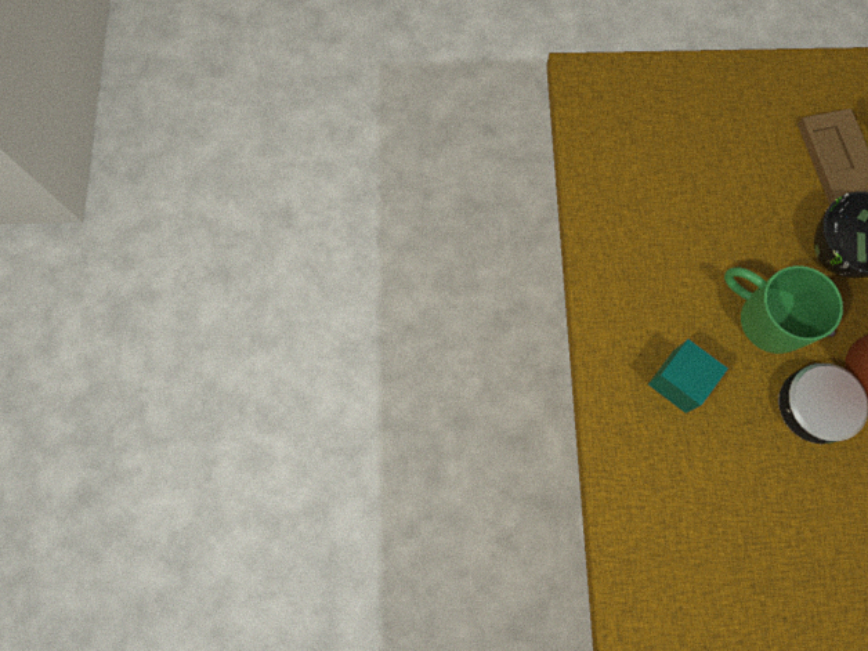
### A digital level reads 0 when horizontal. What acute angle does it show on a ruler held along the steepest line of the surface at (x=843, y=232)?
0 degrees.

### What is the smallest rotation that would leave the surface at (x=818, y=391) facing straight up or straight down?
0 degrees.

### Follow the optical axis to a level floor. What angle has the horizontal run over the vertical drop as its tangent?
16 degrees.

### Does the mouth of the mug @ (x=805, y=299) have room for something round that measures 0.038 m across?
Yes.

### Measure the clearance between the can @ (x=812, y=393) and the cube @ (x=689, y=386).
0.075 m.

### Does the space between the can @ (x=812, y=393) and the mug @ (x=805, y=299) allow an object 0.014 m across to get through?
Yes.

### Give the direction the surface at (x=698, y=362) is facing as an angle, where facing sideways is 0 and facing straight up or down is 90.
90 degrees.

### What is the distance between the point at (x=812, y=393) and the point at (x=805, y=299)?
0.116 m.

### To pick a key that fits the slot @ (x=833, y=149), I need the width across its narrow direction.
0.032 m.

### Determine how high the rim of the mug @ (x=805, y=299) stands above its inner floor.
0.064 m.

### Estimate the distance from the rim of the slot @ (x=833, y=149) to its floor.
0.006 m.

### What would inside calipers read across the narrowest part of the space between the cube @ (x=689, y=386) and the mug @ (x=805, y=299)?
0.064 m.

